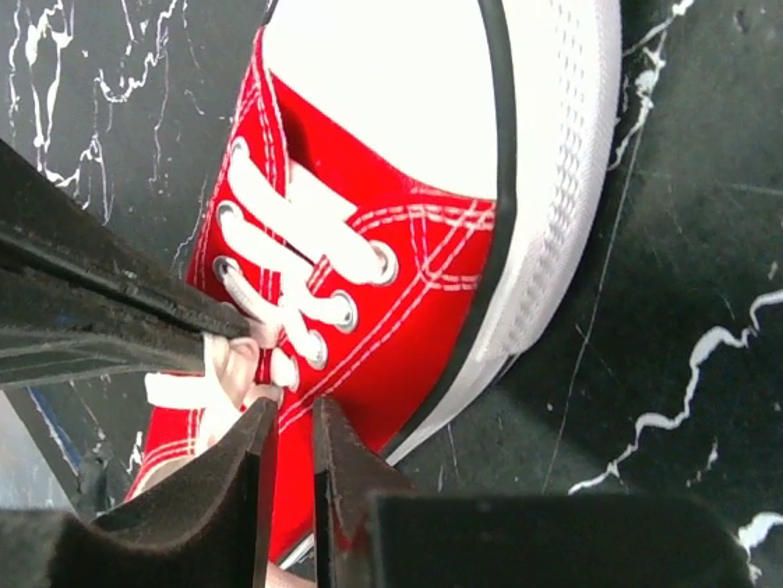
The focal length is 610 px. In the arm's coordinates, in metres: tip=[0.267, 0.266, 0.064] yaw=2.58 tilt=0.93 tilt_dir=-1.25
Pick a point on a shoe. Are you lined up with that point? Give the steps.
Shoe: at (398, 217)
Spot straight below the gripper: (305, 404)
Error right in the image ≈ 0.027 m
Error up in the image ≈ 0.049 m
Image right, in the arm's axes = (cos(yaw), sin(yaw)) = (cos(2.58), sin(2.58)) = (-0.846, 0.533)
Image up, in the arm's axes = (-sin(yaw), cos(yaw)) = (-0.533, -0.846)
Move = error right × image right + error up × image up = 0.027 × (-0.846, 0.533) + 0.049 × (-0.533, -0.846) = (-0.049, -0.027) m
New position = tip + move = (0.267, 0.266) + (-0.049, -0.027) = (0.218, 0.239) m
Length of the move = √((-0.049)² + (-0.027)²) = 0.056 m
Lined up (within 0.02 m)? 0.056 ≥ 0.02, so no
